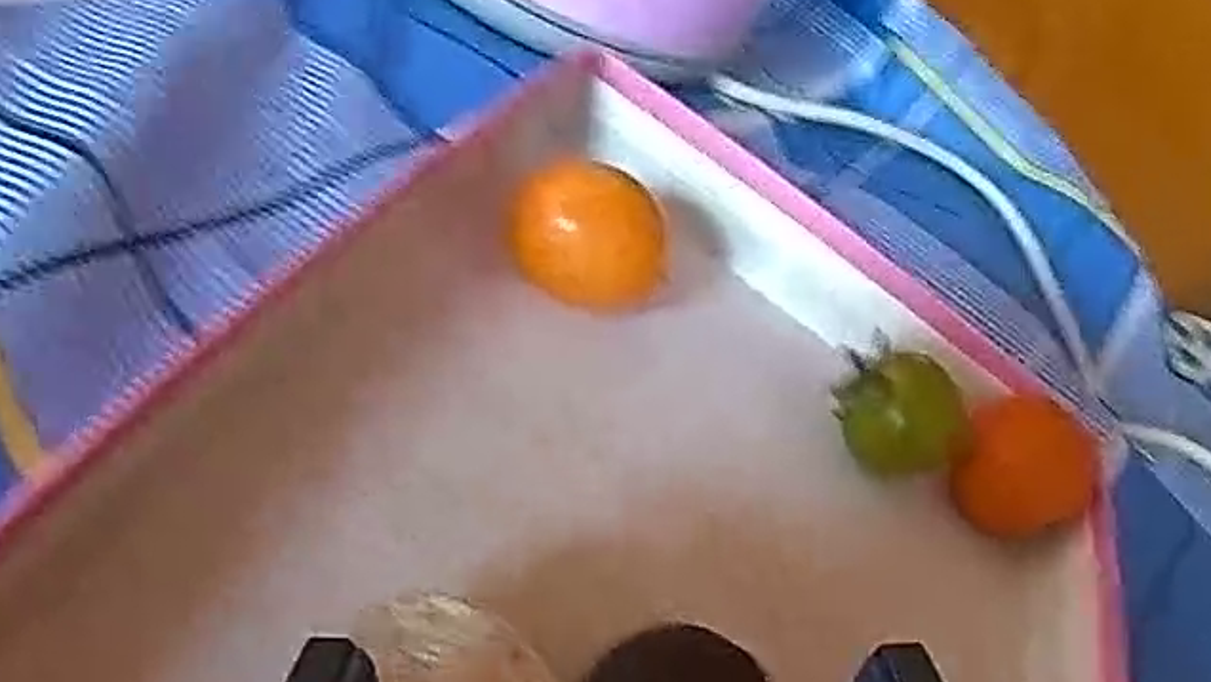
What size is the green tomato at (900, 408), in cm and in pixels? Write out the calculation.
Real size ~ 3.1 cm
Edge pixels: (890, 351), (913, 473)
Apparent size = sqrt((913 - 890)**2 + (473 - 351)**2) = 124 px
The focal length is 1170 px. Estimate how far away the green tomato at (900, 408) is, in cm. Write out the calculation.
Depth = focal length * real size / apparent size = 1170 * 3.1 / 124 = 29.2 cm
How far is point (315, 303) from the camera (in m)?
0.203
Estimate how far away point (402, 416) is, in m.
0.219
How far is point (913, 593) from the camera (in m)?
0.269
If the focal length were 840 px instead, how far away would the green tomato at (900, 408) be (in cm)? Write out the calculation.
Depth = focal length * real size / apparent size = 840 * 3.1 / 124 = 21.0 cm
